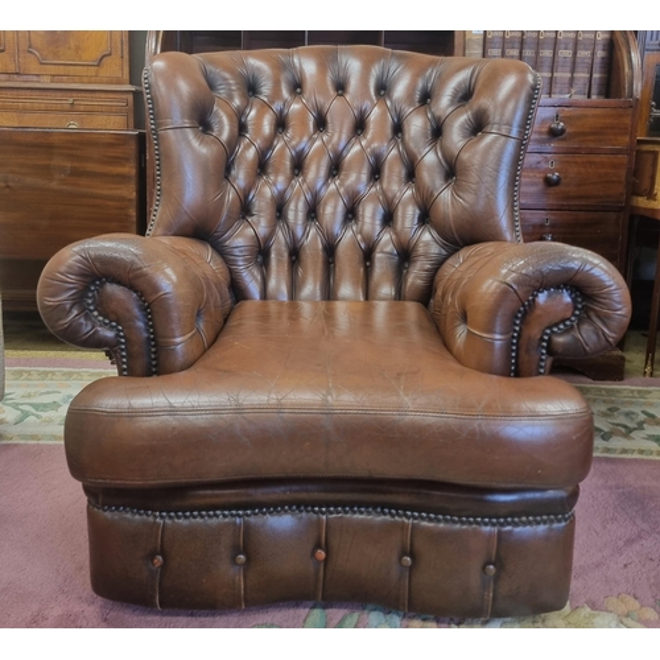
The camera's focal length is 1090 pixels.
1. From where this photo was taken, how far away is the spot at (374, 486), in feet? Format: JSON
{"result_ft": 5.3}
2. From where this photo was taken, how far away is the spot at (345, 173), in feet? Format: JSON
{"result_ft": 7.3}
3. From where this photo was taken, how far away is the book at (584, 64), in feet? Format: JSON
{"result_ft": 9.7}
